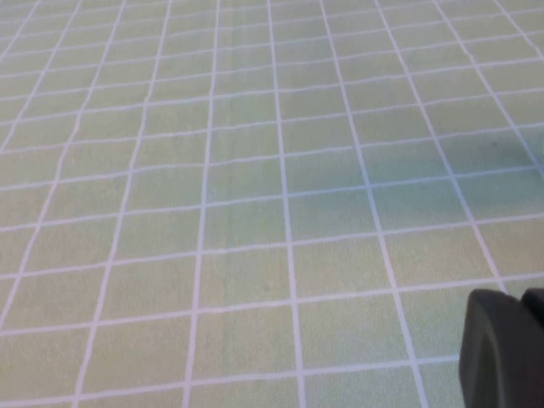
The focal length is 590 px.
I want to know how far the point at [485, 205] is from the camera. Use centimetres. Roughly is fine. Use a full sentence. The z-distance from the camera to the point at [485, 205] is 31 centimetres.
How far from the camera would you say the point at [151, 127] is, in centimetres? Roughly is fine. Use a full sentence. The point at [151, 127] sits 40 centimetres from the camera.
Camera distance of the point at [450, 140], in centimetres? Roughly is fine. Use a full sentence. The point at [450, 140] lies at roughly 35 centimetres from the camera.
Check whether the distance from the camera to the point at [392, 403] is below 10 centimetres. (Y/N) N
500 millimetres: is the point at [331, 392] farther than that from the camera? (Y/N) N
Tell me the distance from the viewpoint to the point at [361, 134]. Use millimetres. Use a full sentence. Measured from the camera, the point at [361, 134] is 366 millimetres away.
